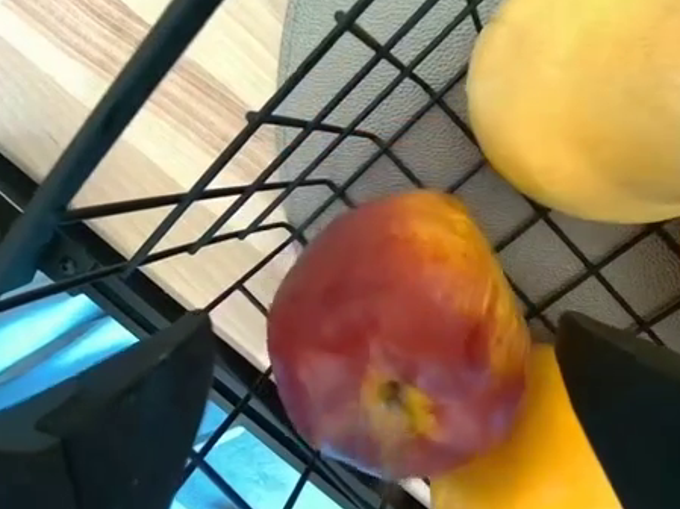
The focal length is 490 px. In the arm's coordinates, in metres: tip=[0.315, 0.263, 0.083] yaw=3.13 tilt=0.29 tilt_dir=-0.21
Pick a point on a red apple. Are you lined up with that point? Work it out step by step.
Red apple: pixel (399, 352)
Going straight down, the gripper lands at: (388, 332)
Error right in the picture ≈ 0.003 m
Error up in the picture ≈ -0.004 m
Picture right, in the arm's axes = (cos(yaw), sin(yaw)) = (cos(3.13), sin(3.13)) = (-1.000, 0.012)
Picture up, in the arm's axes = (-sin(yaw), cos(yaw)) = (-0.012, -1.000)
Move = error right × picture right + error up × picture up = 0.003 × (-1.000, 0.012) + (-0.004) × (-0.012, -1.000) = (-0.003, 0.004) m
New position = tip + move = (0.315, 0.263) + (-0.003, 0.004) = (0.312, 0.267) m
Distance to move = √((-0.003)² + 0.004²) = 0.005 m
Lined up (within 0.02 m)? 0.005 < 0.02, so yes
